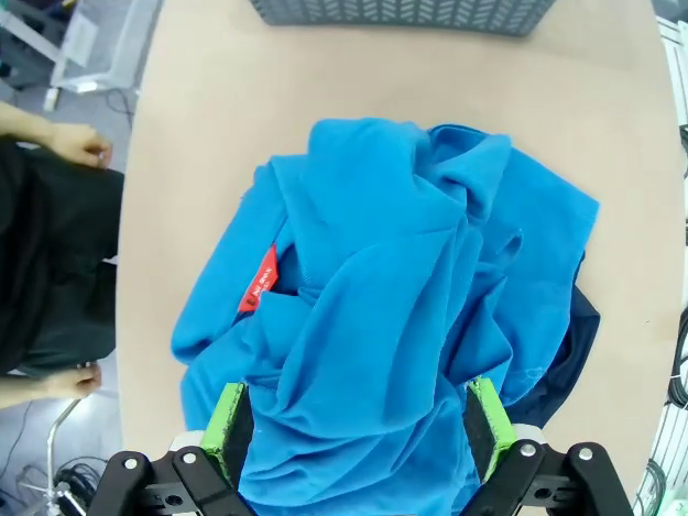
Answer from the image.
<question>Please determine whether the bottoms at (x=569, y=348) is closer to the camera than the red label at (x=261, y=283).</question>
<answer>no</answer>
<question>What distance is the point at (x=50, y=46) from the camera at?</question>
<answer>119.5cm</answer>
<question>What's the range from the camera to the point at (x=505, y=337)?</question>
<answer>26.0cm</answer>
